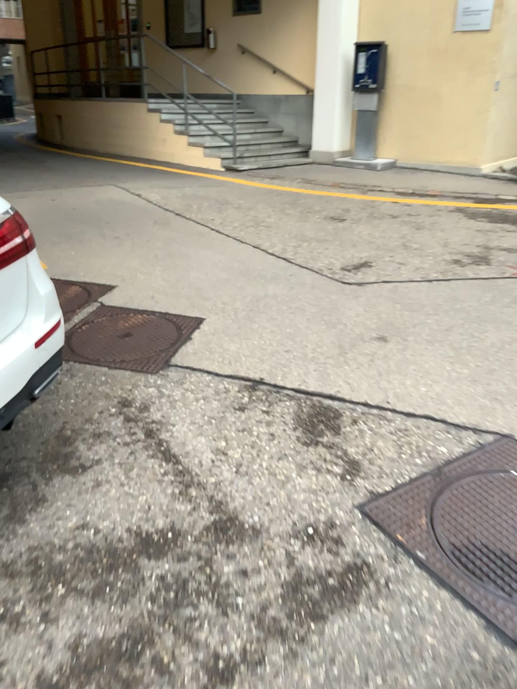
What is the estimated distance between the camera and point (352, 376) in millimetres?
2852

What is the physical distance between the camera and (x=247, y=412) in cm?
257

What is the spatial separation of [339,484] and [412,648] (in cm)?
68

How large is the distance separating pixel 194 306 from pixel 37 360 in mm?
1740

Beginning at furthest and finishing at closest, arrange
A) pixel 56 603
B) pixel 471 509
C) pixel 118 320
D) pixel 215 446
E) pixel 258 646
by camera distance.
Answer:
1. pixel 118 320
2. pixel 215 446
3. pixel 471 509
4. pixel 56 603
5. pixel 258 646

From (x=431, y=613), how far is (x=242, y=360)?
5.32 ft

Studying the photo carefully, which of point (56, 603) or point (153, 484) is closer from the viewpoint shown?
point (56, 603)

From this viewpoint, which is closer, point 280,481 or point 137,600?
point 137,600

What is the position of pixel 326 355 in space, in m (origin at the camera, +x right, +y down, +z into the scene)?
(0.36, 0.10, 3.06)

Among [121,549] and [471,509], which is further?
[471,509]

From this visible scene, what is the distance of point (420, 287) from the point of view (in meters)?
4.07

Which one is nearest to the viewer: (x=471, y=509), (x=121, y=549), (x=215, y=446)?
(x=121, y=549)

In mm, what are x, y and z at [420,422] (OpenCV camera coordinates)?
(709, 373, 2504)

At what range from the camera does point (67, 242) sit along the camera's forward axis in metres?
4.75

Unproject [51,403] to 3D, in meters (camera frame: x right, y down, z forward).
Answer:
(-0.93, 0.30, 2.60)

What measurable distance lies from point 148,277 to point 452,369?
7.25 feet

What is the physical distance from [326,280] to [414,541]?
255 centimetres

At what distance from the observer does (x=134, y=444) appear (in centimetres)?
234

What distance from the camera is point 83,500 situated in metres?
2.03

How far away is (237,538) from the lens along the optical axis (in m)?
1.87

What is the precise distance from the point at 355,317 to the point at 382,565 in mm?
1972

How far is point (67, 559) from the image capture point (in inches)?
69.9

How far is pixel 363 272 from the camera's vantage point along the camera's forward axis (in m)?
4.36
